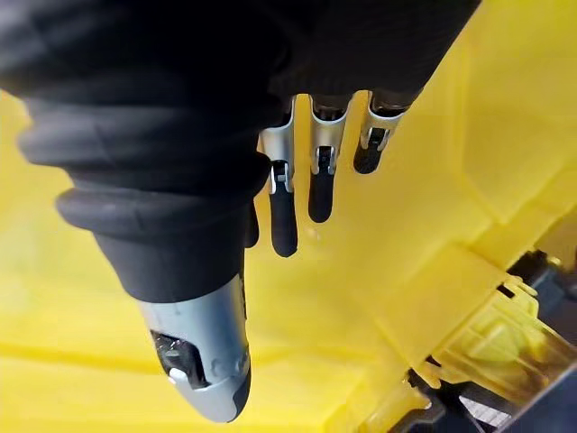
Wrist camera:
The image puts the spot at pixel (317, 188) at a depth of 6.0 inches.
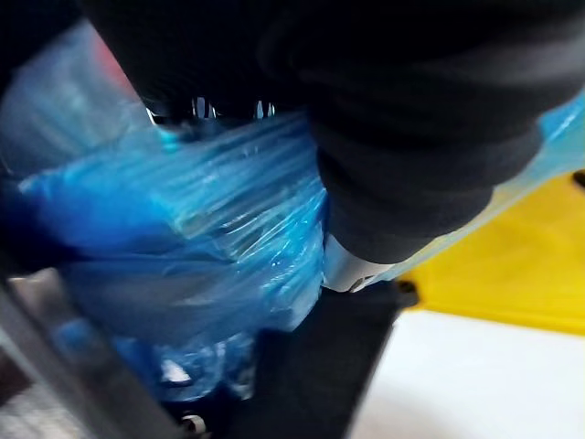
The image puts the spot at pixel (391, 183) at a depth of 3.0 inches.
